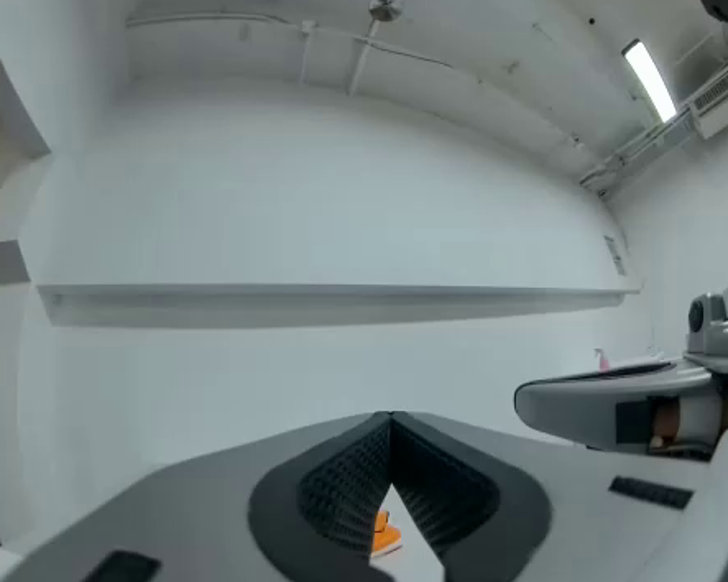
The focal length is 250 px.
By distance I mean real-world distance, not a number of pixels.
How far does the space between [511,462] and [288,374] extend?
110.4 centimetres

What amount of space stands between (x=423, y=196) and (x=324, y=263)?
773 millimetres

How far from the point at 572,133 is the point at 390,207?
2449 mm

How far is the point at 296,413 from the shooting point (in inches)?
39.40

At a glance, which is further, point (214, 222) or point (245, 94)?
point (245, 94)

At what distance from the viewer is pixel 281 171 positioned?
47.37 inches

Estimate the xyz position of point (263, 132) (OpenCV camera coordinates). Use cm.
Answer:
(-59.2, -91.1, 125.8)

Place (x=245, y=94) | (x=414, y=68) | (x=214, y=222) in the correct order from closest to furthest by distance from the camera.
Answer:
(x=214, y=222) → (x=245, y=94) → (x=414, y=68)

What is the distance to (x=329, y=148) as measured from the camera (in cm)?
134.7

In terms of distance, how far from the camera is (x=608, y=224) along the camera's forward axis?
2.497 meters

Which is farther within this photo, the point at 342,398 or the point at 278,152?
the point at 278,152

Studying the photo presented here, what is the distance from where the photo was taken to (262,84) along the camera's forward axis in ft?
4.607

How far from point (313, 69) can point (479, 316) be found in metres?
2.071

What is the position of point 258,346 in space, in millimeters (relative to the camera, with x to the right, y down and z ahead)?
(-467, 242, 1053)

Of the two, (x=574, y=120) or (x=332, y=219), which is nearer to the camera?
(x=332, y=219)

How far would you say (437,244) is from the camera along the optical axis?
4.366ft

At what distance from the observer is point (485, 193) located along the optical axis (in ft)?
5.409

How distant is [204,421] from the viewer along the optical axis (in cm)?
88.5

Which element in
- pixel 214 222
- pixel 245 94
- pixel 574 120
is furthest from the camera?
pixel 574 120

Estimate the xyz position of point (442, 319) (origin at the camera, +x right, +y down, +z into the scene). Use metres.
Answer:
(0.445, 0.164, 1.352)

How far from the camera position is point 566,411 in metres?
0.095

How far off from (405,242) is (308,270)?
52.3 cm

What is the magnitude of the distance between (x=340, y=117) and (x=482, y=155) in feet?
4.032
